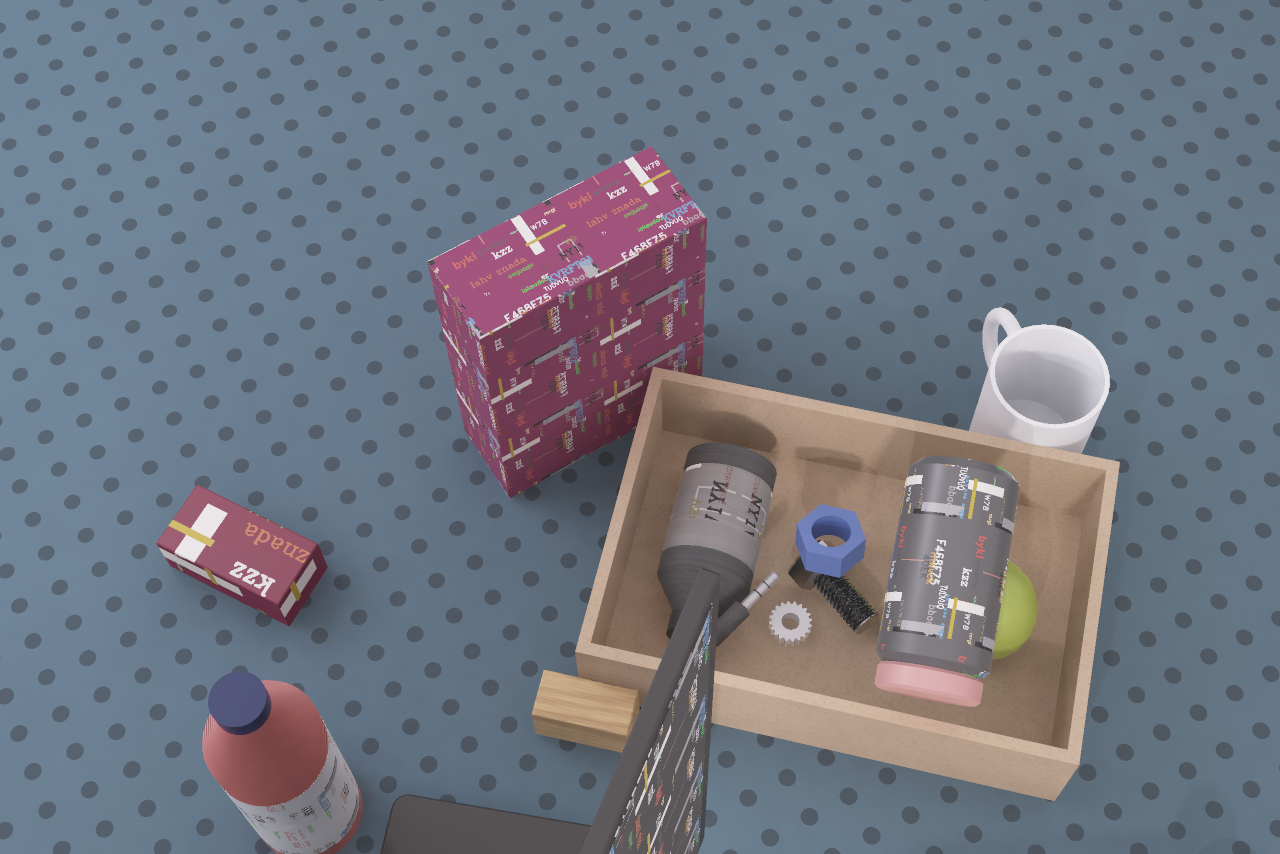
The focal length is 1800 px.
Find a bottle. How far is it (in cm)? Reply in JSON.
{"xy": [716, 524], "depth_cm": 112.3}
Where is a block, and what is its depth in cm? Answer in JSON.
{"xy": [585, 711], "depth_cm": 109.3}
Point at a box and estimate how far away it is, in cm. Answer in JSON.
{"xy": [243, 555], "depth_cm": 114.4}
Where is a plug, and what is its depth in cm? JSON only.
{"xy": [741, 608], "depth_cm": 110.3}
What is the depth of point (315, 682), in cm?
114.5
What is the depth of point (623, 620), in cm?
115.8
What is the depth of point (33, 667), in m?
1.15
